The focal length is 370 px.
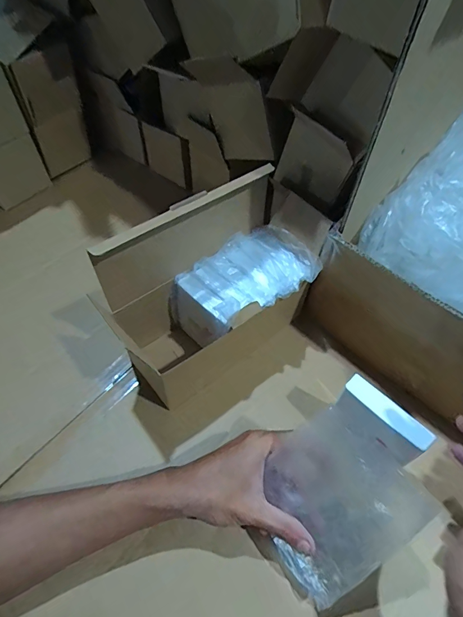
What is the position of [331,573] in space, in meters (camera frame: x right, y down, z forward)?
(0.083, 0.220, 0.307)

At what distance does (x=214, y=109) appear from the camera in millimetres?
485

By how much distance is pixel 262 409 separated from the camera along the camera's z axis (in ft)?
1.399

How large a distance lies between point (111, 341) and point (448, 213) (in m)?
0.405

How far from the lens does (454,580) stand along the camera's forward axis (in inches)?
8.83

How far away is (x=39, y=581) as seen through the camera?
30.7 cm

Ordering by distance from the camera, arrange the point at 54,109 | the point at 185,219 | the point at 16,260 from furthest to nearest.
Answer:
the point at 54,109
the point at 16,260
the point at 185,219

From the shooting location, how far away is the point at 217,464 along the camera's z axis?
1.072 ft

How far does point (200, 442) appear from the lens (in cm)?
40.6

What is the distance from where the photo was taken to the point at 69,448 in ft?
1.309

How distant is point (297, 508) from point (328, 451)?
57mm

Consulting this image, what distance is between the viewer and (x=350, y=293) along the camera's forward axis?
1.404ft

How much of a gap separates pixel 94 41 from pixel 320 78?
42.2 centimetres

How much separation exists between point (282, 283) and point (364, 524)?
234 millimetres

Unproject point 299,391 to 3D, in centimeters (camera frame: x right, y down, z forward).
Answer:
(8.1, 9.9, 44.3)

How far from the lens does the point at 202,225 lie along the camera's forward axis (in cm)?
38.6

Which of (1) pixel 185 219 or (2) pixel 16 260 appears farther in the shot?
(2) pixel 16 260

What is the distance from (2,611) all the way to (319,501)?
281 millimetres

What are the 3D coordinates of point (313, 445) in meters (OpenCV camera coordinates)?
(0.072, 0.121, 0.327)

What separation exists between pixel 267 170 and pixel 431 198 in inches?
6.51

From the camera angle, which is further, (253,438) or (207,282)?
(207,282)

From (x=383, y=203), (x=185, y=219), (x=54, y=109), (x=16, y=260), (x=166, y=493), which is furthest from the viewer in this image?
(x=54, y=109)

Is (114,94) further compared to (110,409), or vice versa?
(114,94)
